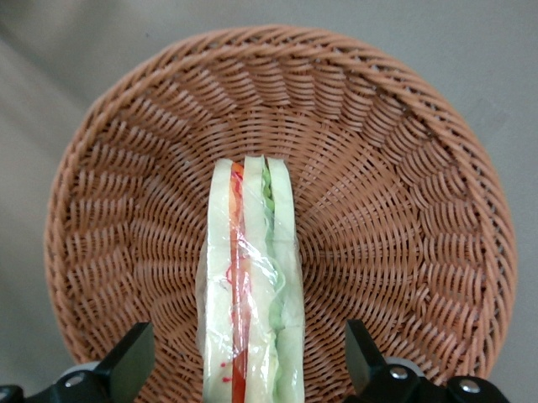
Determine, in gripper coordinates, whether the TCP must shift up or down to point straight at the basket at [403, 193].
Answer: Up.
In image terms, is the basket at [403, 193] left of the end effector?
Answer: No.
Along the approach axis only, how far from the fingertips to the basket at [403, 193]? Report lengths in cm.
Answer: 7.2cm.
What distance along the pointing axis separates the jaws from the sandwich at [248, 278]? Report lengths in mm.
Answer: 5mm.
